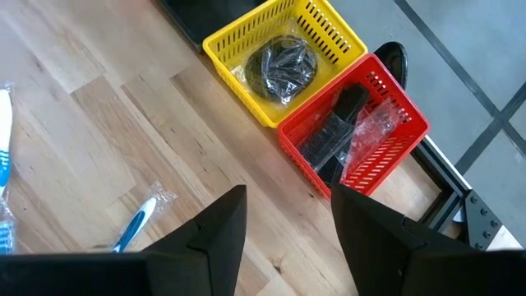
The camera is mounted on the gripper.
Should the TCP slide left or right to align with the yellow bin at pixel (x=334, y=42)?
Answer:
right
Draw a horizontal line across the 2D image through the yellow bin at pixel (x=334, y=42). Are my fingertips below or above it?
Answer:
below
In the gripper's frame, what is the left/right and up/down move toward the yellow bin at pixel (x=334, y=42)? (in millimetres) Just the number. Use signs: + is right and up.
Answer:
(70, 62)
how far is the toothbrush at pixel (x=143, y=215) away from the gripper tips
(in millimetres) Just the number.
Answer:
211
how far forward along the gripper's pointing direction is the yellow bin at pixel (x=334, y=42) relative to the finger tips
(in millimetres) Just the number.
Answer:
253
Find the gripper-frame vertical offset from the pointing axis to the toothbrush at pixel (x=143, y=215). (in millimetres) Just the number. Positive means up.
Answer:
-100
